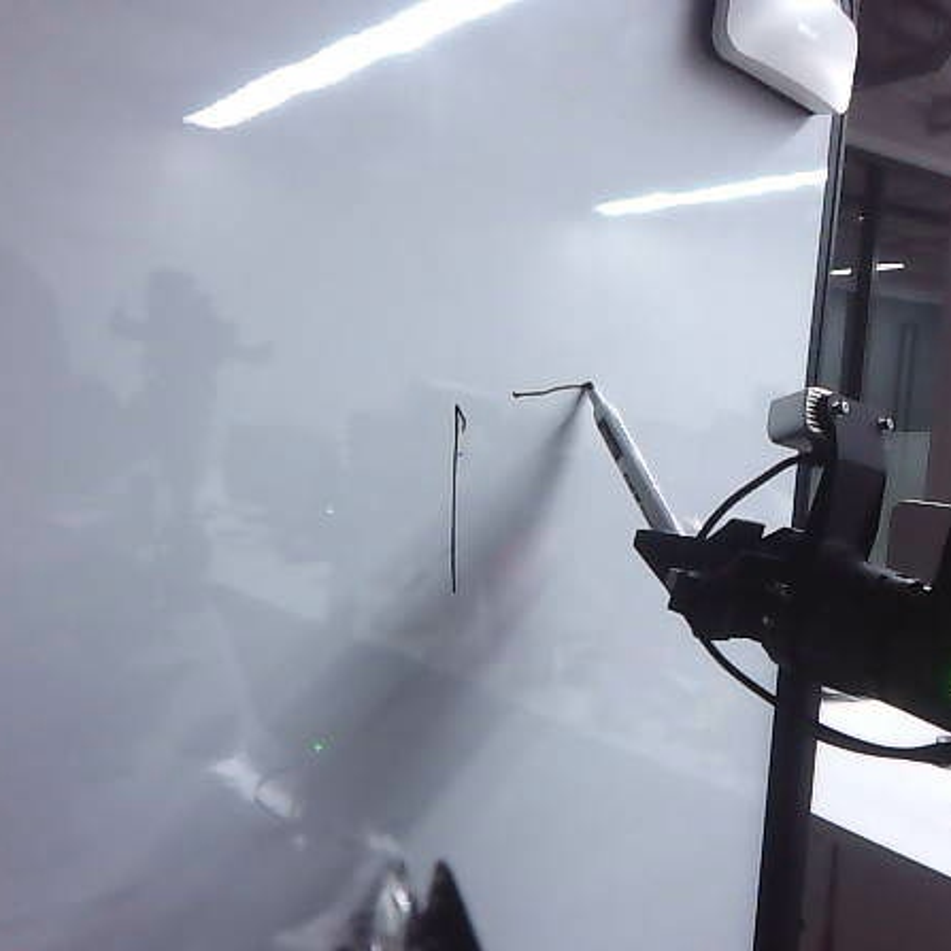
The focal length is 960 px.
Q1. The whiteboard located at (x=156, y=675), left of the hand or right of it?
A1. left

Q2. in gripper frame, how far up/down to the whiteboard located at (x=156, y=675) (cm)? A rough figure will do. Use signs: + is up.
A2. -18

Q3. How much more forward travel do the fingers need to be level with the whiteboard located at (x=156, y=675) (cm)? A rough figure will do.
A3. 27

